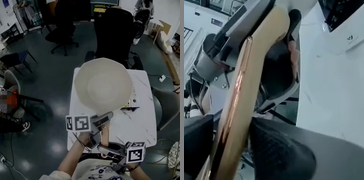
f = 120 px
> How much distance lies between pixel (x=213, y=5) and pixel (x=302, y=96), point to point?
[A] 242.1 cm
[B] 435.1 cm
[B] 435.1 cm
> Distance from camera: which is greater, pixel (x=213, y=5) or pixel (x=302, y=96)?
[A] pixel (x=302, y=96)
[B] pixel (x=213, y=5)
[B] pixel (x=213, y=5)
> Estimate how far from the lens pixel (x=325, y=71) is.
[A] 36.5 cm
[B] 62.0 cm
[A] 36.5 cm
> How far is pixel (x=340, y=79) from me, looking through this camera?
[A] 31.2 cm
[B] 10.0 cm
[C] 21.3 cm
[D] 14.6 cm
[A] 31.2 cm
